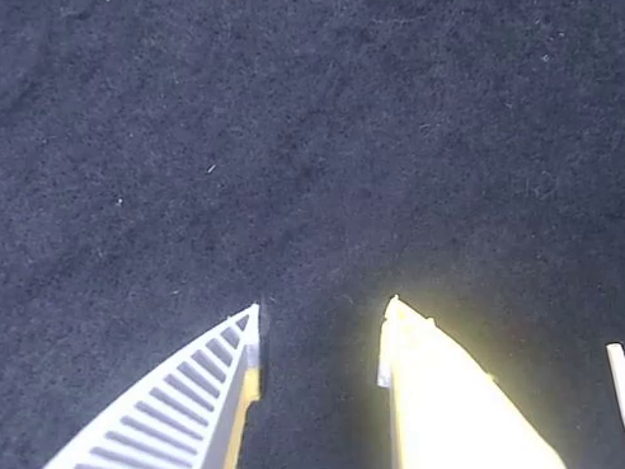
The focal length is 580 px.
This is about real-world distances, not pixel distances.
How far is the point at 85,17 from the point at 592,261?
6.20 inches

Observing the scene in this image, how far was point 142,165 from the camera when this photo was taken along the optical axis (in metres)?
0.16

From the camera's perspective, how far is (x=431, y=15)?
16.5 centimetres

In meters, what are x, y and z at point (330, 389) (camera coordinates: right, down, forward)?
(0.005, 0.043, 0.159)

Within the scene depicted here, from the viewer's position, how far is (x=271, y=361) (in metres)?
0.16

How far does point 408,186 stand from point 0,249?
0.368 ft

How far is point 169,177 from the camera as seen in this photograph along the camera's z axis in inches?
6.29

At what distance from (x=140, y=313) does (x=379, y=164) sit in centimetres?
7.7

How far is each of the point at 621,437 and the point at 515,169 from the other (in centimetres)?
8.3

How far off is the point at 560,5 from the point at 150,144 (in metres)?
0.12

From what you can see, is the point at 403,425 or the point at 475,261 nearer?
the point at 403,425

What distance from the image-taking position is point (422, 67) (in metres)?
0.16

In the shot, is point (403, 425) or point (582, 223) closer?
point (403, 425)

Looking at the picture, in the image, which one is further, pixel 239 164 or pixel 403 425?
pixel 239 164

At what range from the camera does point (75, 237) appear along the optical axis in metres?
0.16

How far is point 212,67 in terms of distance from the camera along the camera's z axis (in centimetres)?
16.1

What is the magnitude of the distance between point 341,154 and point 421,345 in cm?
6.5

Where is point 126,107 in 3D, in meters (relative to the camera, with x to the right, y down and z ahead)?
(-0.051, -0.035, 0.160)

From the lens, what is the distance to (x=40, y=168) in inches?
6.23

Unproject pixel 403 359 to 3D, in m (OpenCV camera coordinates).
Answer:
(0.018, 0.025, 0.114)

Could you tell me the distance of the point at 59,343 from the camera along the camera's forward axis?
0.514 ft
